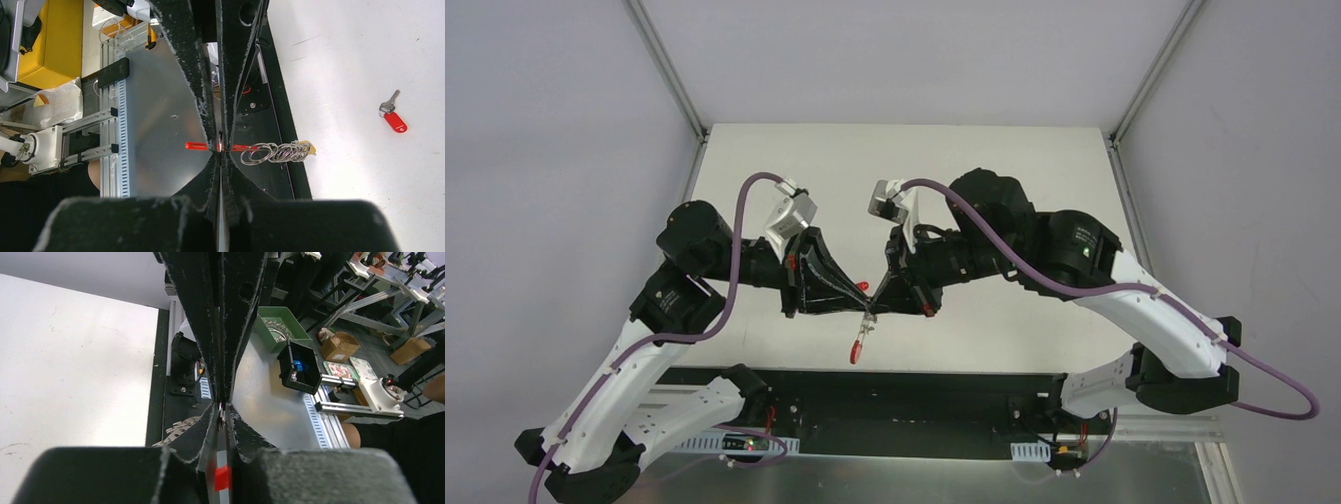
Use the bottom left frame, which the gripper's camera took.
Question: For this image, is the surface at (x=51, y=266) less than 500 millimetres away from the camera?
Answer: no

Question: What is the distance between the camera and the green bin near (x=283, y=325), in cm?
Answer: 98.8 centimetres

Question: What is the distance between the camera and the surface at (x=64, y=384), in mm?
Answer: 516 millimetres

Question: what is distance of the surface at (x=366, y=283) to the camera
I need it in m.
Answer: 2.049 metres

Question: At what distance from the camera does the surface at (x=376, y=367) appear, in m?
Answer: 3.068 metres

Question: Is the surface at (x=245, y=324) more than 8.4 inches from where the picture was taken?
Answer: no

